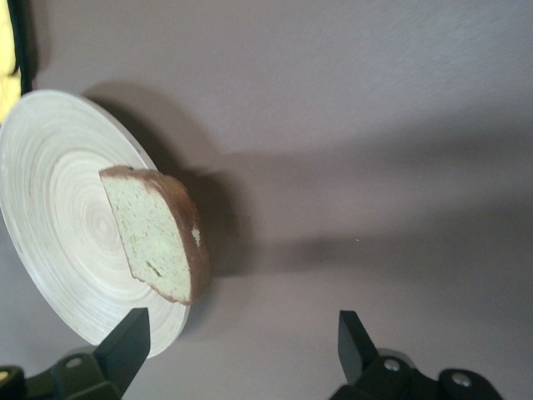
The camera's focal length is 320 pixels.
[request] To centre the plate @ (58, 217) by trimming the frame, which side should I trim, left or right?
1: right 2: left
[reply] 1
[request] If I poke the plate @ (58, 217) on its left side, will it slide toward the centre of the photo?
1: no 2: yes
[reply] 2
